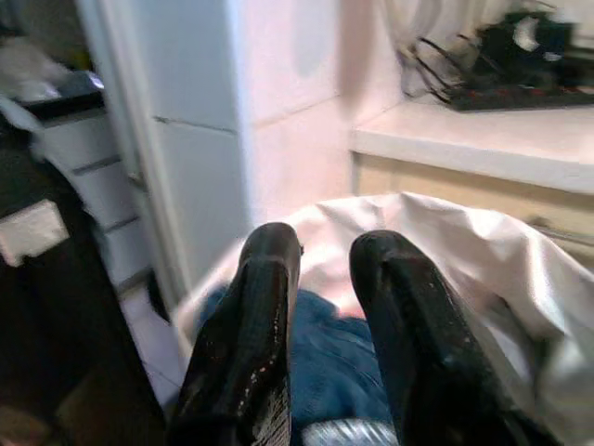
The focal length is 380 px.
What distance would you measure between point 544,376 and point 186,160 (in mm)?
414

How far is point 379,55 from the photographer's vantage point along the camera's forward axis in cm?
52.6

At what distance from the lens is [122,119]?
1.386 feet

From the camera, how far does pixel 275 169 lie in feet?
1.295

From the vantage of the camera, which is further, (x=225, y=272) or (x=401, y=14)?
(x=401, y=14)

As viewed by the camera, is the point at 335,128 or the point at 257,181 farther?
the point at 335,128

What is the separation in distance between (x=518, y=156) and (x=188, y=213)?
15.13 inches

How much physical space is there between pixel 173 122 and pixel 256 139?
0.336 feet

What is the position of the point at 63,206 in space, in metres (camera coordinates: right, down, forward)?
(-0.269, -0.012, 0.438)

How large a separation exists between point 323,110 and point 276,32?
12.2cm

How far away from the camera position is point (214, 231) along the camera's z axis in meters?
0.430

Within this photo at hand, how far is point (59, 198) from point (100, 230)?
8.6 centimetres

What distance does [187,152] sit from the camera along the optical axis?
1.320 feet

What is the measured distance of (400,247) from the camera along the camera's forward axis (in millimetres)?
85

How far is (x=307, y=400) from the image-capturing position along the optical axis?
0.984 ft

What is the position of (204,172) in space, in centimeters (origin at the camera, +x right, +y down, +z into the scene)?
(-9.5, -4.7, 40.0)

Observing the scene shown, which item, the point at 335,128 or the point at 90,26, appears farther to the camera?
the point at 335,128

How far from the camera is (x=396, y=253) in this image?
8.1 centimetres

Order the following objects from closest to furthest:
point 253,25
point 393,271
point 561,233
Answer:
point 393,271
point 253,25
point 561,233

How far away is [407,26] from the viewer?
0.569 meters

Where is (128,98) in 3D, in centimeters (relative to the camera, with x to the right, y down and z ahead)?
(-17.5, -12.5, 39.8)

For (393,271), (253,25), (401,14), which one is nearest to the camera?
(393,271)

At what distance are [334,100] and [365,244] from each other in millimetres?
395
